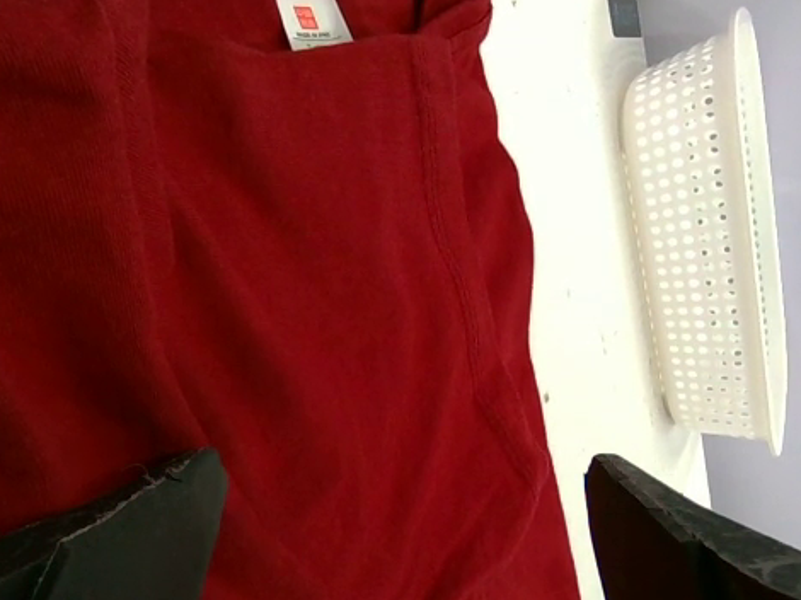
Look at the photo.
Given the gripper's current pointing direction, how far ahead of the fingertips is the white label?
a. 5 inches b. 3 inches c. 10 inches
a
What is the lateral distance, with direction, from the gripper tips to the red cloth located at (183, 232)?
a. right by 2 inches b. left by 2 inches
b
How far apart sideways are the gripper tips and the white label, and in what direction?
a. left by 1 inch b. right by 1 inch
a
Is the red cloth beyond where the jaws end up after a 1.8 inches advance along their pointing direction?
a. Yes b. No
b
